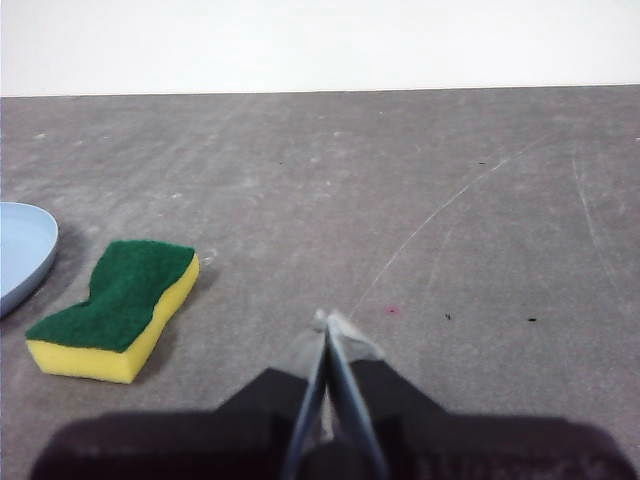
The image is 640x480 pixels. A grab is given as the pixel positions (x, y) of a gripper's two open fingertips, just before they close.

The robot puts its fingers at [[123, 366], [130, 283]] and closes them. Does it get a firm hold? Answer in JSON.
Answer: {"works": false, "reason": "too_narrow"}

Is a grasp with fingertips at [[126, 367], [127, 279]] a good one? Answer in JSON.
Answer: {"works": false, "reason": "too_narrow"}

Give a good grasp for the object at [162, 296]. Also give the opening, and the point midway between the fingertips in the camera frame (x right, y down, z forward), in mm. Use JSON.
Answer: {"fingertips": [[81, 300], [178, 338]], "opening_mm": 89, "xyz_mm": [-135, 53, 303]}

